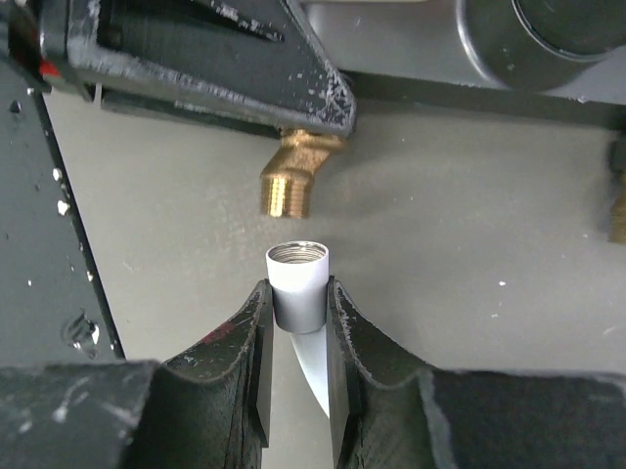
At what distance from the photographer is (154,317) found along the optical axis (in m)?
0.20

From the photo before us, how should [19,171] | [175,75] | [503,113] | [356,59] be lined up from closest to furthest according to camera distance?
[175,75] < [356,59] < [503,113] < [19,171]

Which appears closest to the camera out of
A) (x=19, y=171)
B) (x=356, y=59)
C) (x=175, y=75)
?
(x=175, y=75)

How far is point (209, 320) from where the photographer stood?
0.19 m

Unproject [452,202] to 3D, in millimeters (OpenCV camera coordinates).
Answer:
(66, -17, 181)

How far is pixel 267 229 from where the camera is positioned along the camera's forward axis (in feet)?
0.62

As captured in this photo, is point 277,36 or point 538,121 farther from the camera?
point 538,121

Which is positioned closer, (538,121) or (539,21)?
(539,21)

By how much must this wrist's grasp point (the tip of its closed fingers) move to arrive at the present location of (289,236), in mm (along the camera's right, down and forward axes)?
(-8, -21, 39)

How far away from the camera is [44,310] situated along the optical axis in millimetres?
196

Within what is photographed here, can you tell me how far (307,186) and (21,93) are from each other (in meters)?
0.17

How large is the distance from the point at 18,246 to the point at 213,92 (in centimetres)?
16.3

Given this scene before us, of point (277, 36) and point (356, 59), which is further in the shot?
point (356, 59)

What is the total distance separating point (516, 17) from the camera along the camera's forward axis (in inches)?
4.59

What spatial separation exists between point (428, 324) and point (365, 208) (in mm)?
64

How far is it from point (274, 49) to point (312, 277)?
7.3 centimetres

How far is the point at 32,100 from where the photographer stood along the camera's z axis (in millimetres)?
194

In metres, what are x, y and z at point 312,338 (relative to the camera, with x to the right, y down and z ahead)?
(0.000, 0.037, 0.142)

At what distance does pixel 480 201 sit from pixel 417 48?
78mm

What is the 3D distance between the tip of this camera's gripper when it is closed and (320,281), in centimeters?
1.7

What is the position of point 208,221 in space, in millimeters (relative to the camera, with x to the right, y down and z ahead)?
(-52, -8, 191)

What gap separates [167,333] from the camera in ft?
0.64

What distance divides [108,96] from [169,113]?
2.0 centimetres

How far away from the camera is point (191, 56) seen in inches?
4.01

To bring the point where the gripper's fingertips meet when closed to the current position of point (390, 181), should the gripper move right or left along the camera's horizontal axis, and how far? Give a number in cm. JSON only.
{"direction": "right", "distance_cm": 4.1}

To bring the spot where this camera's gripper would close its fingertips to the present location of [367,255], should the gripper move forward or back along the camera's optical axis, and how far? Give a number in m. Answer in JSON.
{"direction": "forward", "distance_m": 0.036}

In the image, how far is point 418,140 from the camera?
0.18m
